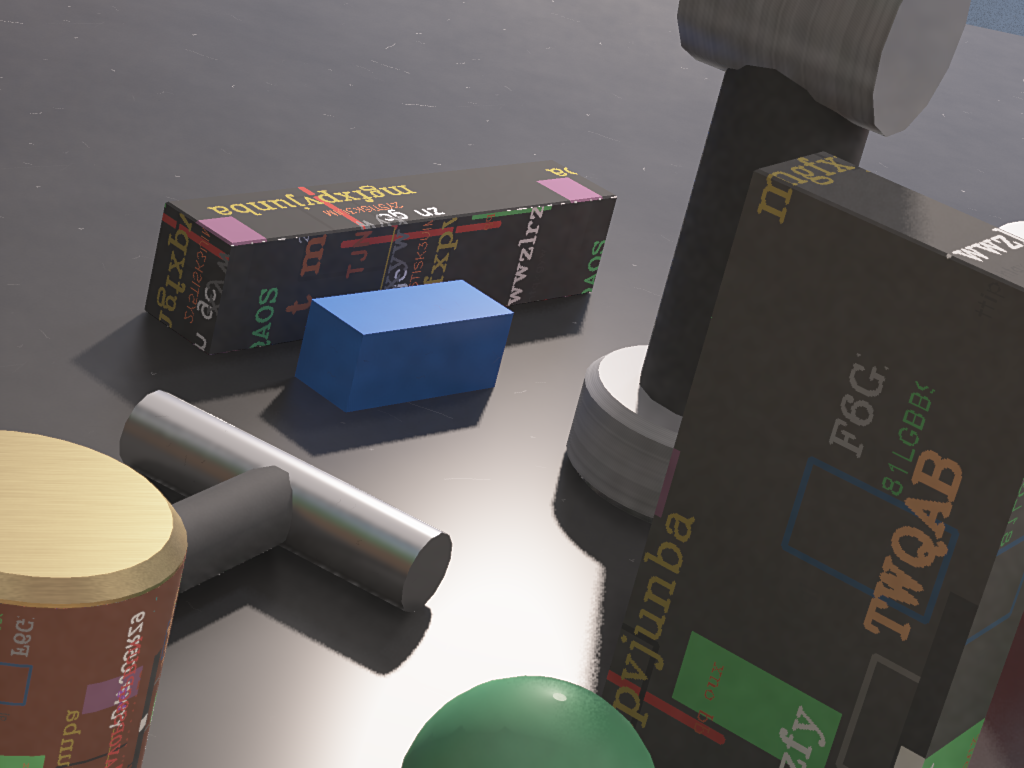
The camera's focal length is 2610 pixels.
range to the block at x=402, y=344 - 36.2 in.
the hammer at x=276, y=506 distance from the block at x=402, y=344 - 5.5 in.
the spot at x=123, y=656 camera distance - 22.1 in.
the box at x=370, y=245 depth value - 38.0 in.
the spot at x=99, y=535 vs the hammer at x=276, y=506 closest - The spot at x=99, y=535.
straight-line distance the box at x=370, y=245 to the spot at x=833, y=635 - 12.9 in.
